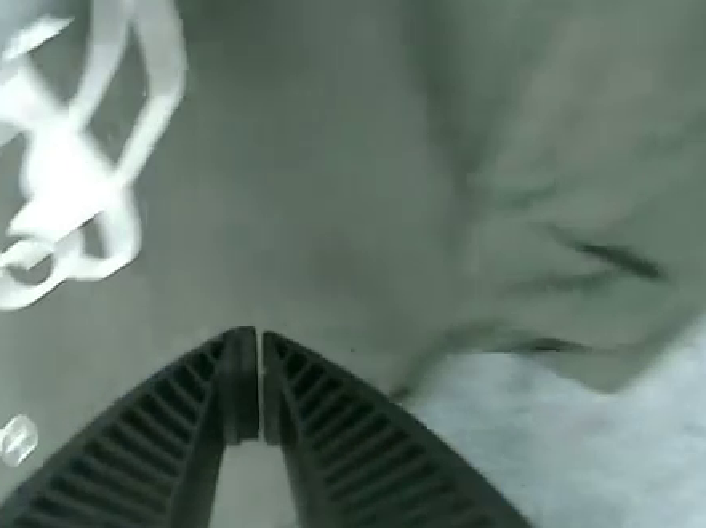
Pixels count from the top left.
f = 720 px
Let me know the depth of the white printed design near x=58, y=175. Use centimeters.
The depth is 21.4 cm.
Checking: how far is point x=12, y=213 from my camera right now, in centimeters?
21.8 cm or so.
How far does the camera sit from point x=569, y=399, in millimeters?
Depth: 226 mm.
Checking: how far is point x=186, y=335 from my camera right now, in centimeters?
Its depth is about 22.6 cm.
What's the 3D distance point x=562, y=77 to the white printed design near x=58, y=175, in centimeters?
That's roughly 15.0 cm.
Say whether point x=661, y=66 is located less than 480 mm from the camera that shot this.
yes
